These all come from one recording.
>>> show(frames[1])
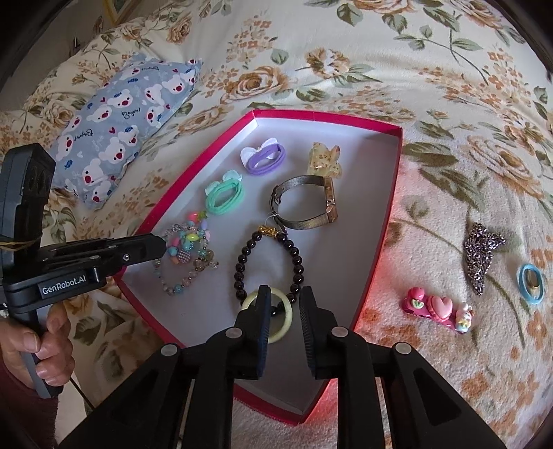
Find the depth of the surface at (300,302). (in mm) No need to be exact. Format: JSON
{"result_mm": 107}
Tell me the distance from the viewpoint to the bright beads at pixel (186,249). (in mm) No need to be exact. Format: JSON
{"result_mm": 179}
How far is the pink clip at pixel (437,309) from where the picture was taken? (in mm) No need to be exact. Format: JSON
{"result_mm": 103}
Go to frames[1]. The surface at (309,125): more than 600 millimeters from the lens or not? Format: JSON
{"result": false}
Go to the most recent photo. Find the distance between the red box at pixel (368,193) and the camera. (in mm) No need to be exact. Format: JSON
{"result_mm": 178}
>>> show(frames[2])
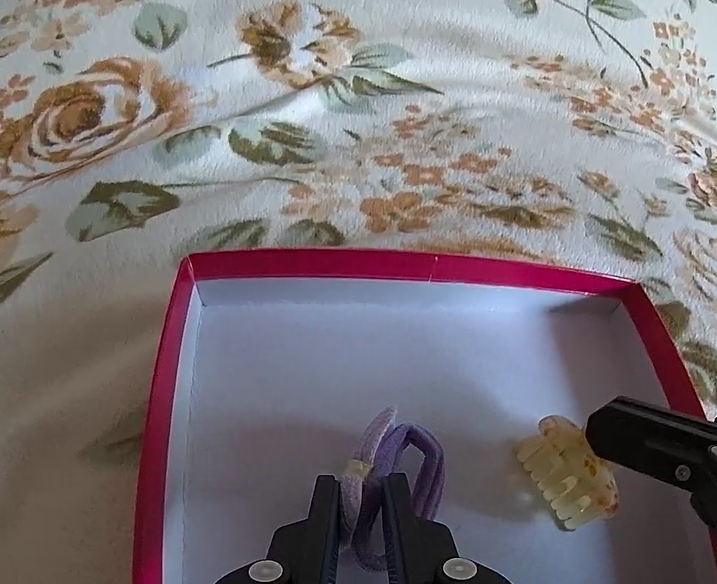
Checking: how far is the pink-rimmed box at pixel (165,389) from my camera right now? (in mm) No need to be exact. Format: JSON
{"result_mm": 123}
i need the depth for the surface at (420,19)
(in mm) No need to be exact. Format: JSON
{"result_mm": 331}
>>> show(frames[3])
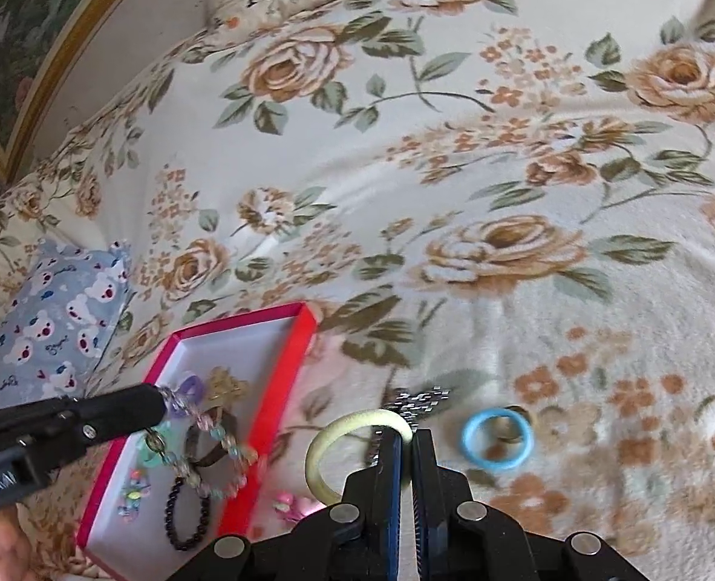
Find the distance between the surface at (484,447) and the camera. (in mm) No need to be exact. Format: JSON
{"result_mm": 183}
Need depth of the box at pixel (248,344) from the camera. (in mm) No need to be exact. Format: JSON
{"result_mm": 377}
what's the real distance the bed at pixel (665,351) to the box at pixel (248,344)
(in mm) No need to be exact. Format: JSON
{"result_mm": 366}
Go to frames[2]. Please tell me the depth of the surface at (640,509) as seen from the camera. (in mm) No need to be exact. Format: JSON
{"result_mm": 131}
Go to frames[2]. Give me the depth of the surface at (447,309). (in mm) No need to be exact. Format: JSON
{"result_mm": 182}
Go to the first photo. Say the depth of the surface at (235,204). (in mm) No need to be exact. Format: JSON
{"result_mm": 208}
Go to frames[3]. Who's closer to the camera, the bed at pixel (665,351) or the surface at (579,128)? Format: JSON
{"result": "bed at pixel (665,351)"}
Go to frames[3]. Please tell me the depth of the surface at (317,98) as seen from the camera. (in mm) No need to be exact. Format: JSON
{"result_mm": 519}
